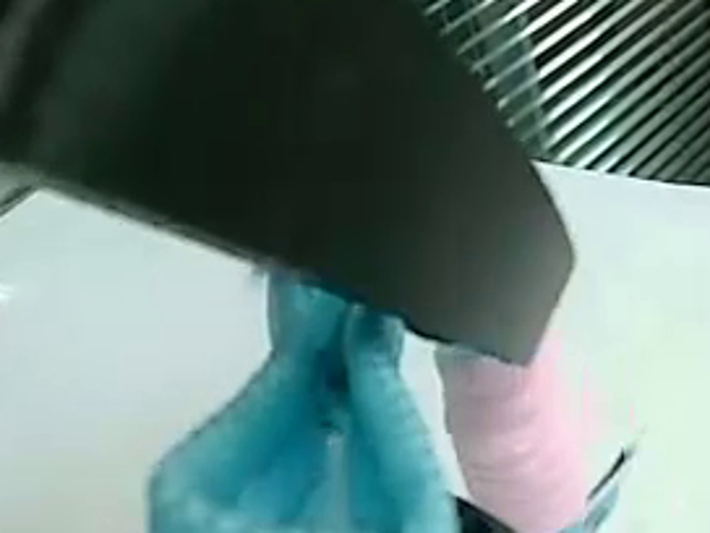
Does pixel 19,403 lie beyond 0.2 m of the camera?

yep

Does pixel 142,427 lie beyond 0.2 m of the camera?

yep

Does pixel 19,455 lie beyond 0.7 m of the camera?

nope

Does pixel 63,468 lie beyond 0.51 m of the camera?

nope

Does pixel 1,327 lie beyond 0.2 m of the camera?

yep

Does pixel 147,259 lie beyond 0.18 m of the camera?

yep

